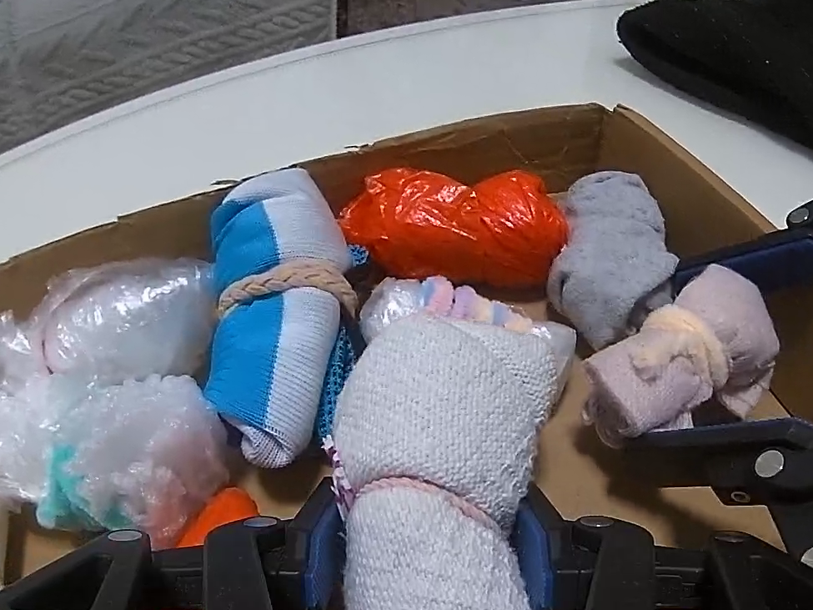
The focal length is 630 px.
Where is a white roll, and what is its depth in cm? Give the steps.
Pixel: (444, 421)
Opposite edges: (333, 471), (532, 477)
Size in the image = √((532 − 333)² + (477 − 471)²) = 199 px
Physical size ≈ 4.3 cm
Distance = focal length × physical size / size in the image = 630 × 4.3 / 199 = 13.6 cm
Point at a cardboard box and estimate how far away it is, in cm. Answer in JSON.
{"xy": [696, 193], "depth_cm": 20.6}
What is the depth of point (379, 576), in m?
0.115
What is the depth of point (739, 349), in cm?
16.1
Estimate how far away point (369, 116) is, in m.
0.316
